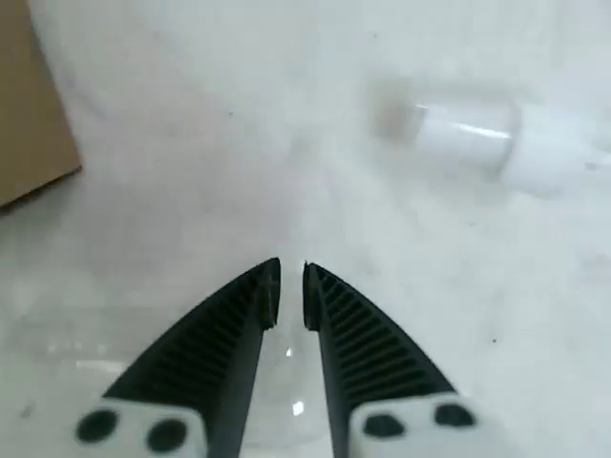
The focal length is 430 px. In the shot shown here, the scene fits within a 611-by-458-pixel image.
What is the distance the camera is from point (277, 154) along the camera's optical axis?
131mm

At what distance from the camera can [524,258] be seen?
0.137 m

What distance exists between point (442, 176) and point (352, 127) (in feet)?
0.101

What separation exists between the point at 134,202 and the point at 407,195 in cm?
8.7

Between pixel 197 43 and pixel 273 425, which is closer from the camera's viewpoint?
pixel 197 43

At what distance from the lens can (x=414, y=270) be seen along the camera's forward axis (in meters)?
0.142

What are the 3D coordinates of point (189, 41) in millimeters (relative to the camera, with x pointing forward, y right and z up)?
(122, -35, 53)

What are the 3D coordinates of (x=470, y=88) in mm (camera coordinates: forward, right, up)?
(121, 44, 40)

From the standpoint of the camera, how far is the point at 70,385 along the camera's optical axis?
0.543 ft

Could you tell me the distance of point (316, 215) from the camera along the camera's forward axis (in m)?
0.138

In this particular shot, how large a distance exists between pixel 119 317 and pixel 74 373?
1.29 inches

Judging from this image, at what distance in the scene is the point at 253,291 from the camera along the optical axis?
0.120m

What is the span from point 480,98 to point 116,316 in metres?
0.140

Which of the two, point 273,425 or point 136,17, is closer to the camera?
point 136,17

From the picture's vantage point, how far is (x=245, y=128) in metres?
0.129

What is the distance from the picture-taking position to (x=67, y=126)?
13.0cm

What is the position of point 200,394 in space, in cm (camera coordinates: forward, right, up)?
(8.6, -2.3, -3.3)

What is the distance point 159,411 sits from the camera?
0.252 ft

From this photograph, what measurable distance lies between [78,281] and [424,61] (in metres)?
0.134

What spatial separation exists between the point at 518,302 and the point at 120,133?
138mm
